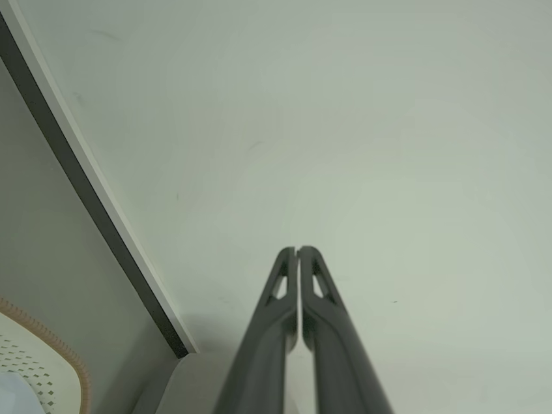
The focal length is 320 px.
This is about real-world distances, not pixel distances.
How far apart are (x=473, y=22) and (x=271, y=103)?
1.023ft

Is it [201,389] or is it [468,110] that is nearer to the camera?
[468,110]

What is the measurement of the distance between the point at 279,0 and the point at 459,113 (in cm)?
32.3

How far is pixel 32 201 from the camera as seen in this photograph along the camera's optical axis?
1.835ft

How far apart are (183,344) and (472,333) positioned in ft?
2.444

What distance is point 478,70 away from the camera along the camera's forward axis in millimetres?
470

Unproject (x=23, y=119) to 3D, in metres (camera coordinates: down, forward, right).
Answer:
(-0.152, 0.564, -0.439)

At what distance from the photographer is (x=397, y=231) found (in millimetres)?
616

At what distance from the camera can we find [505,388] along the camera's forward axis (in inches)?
32.23

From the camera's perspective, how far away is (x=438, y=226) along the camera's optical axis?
601 millimetres

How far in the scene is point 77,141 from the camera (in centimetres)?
59.1

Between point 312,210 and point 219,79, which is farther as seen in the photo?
point 312,210

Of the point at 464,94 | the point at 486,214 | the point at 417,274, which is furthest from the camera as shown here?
the point at 417,274

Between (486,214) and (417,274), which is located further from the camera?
(417,274)

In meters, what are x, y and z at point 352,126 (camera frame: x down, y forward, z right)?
(-0.133, 0.530, 0.126)

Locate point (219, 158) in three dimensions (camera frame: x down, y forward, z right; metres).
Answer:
(-0.086, 0.584, -0.101)

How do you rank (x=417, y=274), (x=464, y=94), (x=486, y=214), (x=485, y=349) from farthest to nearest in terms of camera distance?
(x=485, y=349), (x=417, y=274), (x=486, y=214), (x=464, y=94)

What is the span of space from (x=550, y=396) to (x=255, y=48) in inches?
46.84

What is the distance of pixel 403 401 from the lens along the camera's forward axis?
34.90 inches

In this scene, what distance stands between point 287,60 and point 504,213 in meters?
0.481

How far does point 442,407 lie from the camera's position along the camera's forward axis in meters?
0.888

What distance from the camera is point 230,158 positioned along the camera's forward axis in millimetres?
581

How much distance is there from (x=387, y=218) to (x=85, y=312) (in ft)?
2.036
